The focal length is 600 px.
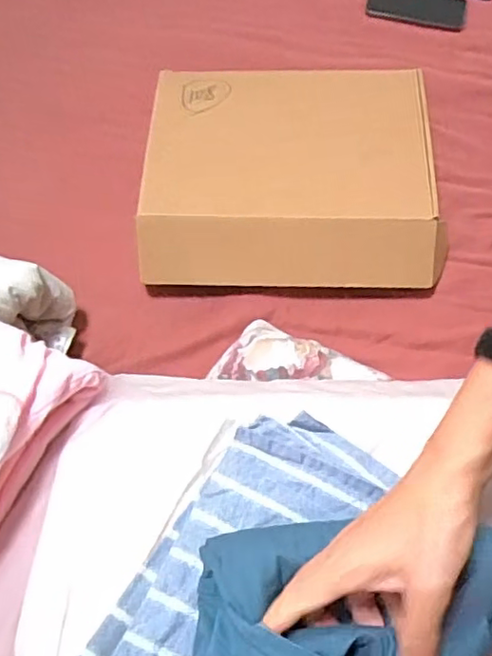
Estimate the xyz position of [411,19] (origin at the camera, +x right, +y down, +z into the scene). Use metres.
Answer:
(0.284, -0.517, 0.996)

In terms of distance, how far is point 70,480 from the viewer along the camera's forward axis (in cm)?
54.5

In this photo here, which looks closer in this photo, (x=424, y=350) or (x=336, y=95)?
(x=424, y=350)

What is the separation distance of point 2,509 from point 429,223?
53.8cm

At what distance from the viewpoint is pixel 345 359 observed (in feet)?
2.213

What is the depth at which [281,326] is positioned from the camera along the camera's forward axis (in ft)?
2.441

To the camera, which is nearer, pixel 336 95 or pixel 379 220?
pixel 379 220

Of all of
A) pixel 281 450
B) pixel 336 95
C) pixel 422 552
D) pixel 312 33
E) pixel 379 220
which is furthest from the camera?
pixel 312 33

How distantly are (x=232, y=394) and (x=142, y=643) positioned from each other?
20.9 cm

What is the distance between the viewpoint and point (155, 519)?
51.7 centimetres

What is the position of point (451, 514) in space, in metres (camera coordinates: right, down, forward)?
(0.115, 0.103, 0.319)

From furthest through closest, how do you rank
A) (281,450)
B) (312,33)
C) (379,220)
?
(312,33) > (379,220) > (281,450)

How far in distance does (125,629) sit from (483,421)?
0.937ft

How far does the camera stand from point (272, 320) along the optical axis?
748 mm

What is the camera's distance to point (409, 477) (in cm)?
34.6

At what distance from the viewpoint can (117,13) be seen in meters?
1.050

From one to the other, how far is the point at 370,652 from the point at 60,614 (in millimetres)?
257

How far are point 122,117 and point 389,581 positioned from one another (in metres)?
0.856

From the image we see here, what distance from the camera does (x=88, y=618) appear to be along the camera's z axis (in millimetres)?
479

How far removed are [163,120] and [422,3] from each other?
0.539 meters

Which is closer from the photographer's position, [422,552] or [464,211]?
[422,552]

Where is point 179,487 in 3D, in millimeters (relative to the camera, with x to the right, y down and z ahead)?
(-54, 138, 525)

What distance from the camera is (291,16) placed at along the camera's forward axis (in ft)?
3.357
